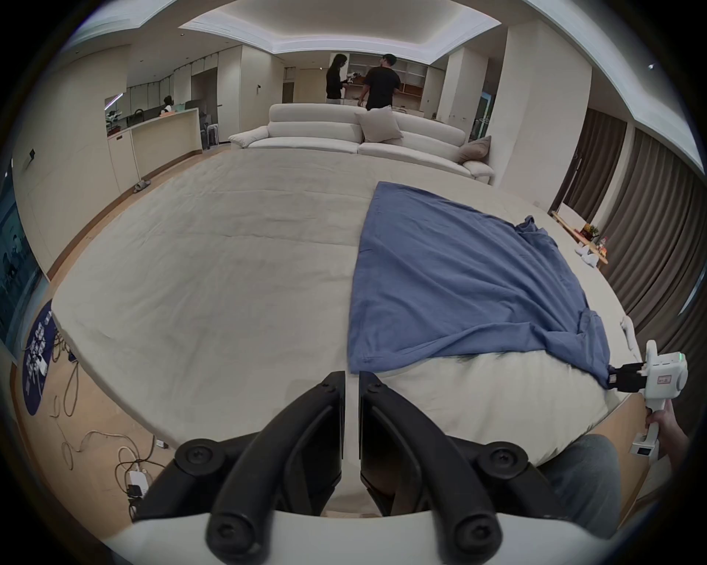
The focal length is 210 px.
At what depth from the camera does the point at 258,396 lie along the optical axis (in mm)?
168

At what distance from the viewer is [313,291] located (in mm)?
265

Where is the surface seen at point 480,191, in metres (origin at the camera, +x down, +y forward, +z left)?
(-0.407, 0.761, -0.561)

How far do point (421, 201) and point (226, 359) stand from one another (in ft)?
1.76

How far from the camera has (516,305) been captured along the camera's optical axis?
0.922ft

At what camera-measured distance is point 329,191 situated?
48.8 cm

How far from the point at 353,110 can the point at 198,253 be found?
95.37 inches

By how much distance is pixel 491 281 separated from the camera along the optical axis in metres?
0.32

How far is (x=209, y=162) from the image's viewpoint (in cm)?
72.2

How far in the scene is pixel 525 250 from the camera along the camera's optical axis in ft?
1.39

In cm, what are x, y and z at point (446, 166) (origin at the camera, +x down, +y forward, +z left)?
(-110.9, 164.8, -87.0)

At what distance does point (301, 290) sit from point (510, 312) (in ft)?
1.04

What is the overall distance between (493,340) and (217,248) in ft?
1.45

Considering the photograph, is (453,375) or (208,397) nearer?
(208,397)

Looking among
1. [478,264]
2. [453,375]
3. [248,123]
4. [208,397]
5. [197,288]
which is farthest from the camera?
[248,123]

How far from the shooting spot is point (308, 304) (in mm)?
250

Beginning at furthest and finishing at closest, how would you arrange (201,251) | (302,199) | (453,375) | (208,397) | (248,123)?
(248,123) → (302,199) → (201,251) → (453,375) → (208,397)

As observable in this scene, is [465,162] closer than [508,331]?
No

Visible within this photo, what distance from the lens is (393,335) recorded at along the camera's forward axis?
0.23m

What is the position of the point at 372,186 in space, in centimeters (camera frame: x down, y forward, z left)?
(-27.7, 55.3, -5.4)

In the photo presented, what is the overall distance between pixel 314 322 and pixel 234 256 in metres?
0.18

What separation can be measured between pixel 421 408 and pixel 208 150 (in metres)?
5.19
